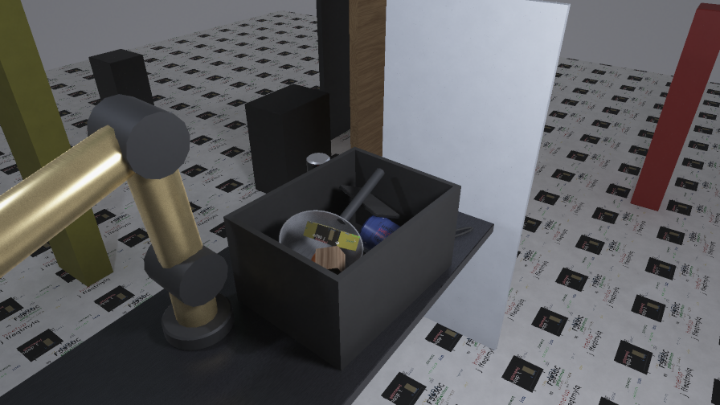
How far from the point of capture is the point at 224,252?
48.86 inches

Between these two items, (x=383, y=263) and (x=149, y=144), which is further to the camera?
(x=383, y=263)

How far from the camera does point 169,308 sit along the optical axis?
103.0cm

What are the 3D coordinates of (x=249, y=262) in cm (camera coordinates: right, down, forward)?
(-21.8, 11.8, 99.2)

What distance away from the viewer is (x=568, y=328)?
78.82 inches

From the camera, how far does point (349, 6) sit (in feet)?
7.782

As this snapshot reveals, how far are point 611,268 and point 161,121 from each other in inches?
85.72

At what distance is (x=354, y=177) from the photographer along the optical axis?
126.9cm

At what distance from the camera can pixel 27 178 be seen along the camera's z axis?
66.7 centimetres

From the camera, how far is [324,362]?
958mm

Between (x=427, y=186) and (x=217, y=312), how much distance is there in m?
0.522

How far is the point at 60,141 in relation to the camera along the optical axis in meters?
1.909

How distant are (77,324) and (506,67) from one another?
187.4cm

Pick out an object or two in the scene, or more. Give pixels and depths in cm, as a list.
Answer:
- phone [371, 203]: 112.6 cm
- block [331, 259]: 92.6 cm
- box [331, 235]: 94.6 cm

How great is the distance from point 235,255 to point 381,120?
1.953 metres

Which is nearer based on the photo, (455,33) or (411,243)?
(411,243)

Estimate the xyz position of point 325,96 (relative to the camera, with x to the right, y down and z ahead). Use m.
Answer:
(-0.190, -0.580, 2.737)

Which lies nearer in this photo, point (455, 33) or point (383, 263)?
point (383, 263)
